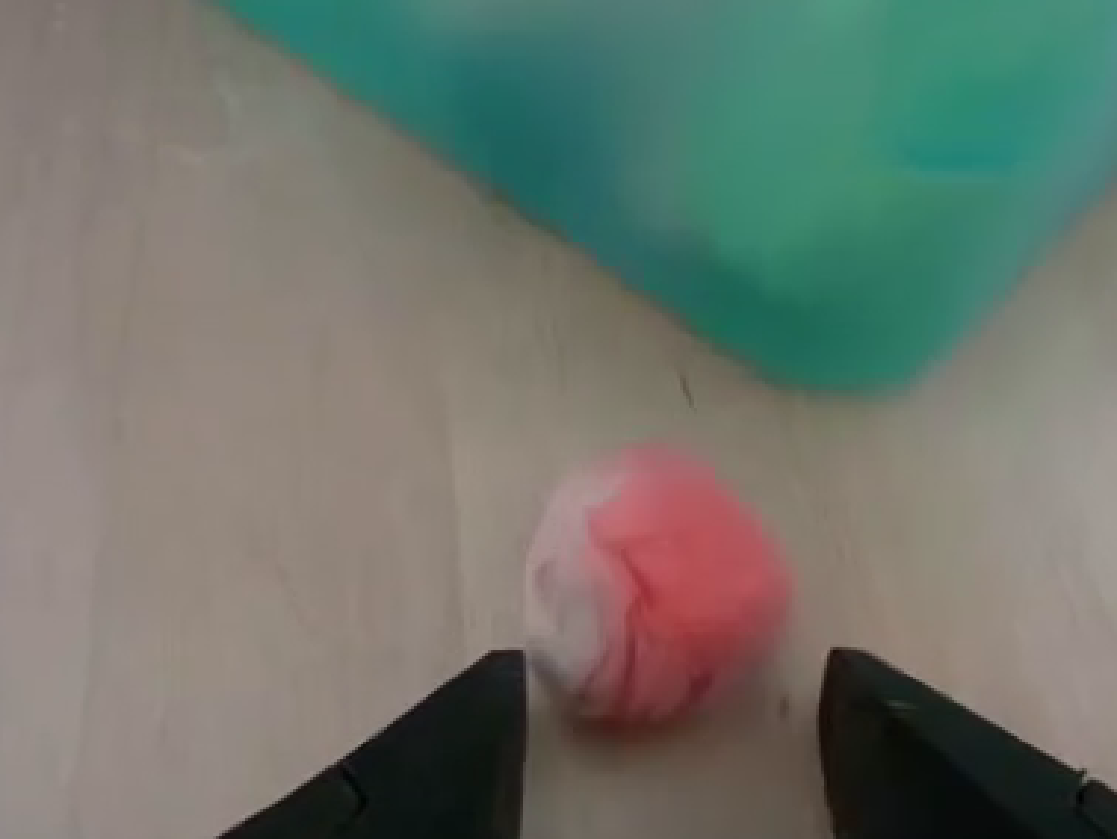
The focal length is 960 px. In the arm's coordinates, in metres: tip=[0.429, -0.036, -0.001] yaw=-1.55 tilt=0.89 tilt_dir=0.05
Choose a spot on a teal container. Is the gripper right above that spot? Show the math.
Teal container: at (814, 149)
Where the gripper would land: (670, 690)
Error right in the picture ≈ 0.015 m
Error up in the picture ≈ 0.041 m
Picture right, in the arm's axes = (cos(yaw), sin(yaw)) = (cos(-1.55), sin(-1.55)) = (0.021, -1.000)
Picture up, in the arm's axes = (-sin(yaw), cos(yaw)) = (1.000, 0.021)
Move = error right * picture right + error up * picture up = 0.015 * (0.021, -1.000) + 0.041 * (1.000, 0.021) = (0.041, -0.014) m
Target = tip + move = (0.429, -0.036) + (0.041, -0.014) = (0.470, -0.050) m
Length of the move = sqrt(0.041^2 + (-0.014)^2) = 0.043 m
Lined up (within 0.02 m)? 0.043 >= 0.02, so no
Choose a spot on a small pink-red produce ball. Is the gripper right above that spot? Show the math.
Small pink-red produce ball: at (654, 562)
Where the gripper would land: (670, 690)
Error right in the picture ≈ -0.002 m
Error up in the picture ≈ 0.007 m
Picture right, in the arm's axes = (cos(yaw), sin(yaw)) = (cos(-1.55), sin(-1.55)) = (0.021, -1.000)
Picture up, in the arm's axes = (-sin(yaw), cos(yaw)) = (1.000, 0.021)
Move = error right * picture right + error up * picture up = -0.002 * (0.021, -1.000) + 0.007 * (1.000, 0.021) = (0.007, 0.002) m
Target = tip + move = (0.429, -0.036) + (0.007, 0.002) = (0.436, -0.034) m
Length of the move = sqrt(0.007^2 + 0.002^2) = 0.007 m
Lined up (within 0.02 m)? 0.007 < 0.02, so yes
